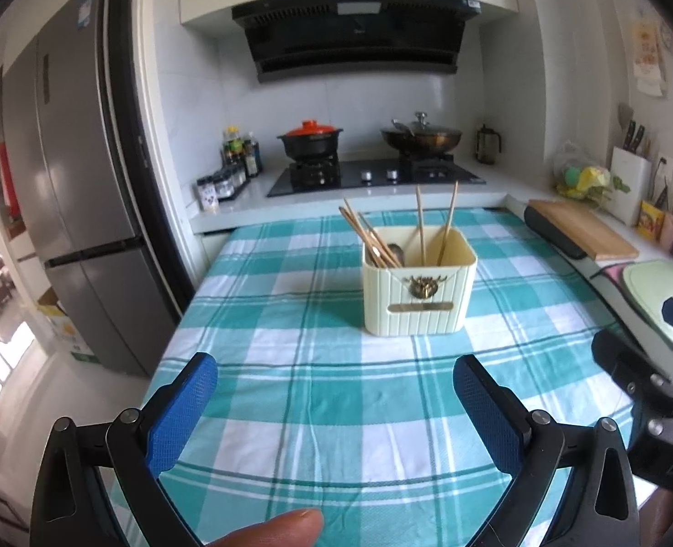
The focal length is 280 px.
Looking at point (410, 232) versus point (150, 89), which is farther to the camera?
point (150, 89)

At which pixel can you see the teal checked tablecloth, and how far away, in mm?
[289,384], 362 mm

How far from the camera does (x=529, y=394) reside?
0.291 metres

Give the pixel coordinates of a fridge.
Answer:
[76, 178]

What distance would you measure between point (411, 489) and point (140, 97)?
98.2 cm

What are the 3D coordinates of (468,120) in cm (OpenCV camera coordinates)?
(65.4, -75.4, 113.2)

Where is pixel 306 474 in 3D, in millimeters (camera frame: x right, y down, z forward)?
(-32, 222, 253)

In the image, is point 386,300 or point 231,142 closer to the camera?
point 386,300

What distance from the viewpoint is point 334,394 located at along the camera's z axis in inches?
13.62

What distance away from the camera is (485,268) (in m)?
0.540

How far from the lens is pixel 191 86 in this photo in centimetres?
74.9

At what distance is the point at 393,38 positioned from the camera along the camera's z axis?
32.48 inches

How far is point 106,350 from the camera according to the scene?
111.2 centimetres

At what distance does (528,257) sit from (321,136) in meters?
0.759

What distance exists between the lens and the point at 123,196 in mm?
682

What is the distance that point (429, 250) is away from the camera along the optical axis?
456mm

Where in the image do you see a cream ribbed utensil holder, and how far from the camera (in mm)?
(421, 293), 367 mm

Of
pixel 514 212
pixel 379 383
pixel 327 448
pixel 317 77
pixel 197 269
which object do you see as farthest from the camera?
pixel 317 77

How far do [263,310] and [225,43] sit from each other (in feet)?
4.166

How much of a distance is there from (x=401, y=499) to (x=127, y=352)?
4.675 ft
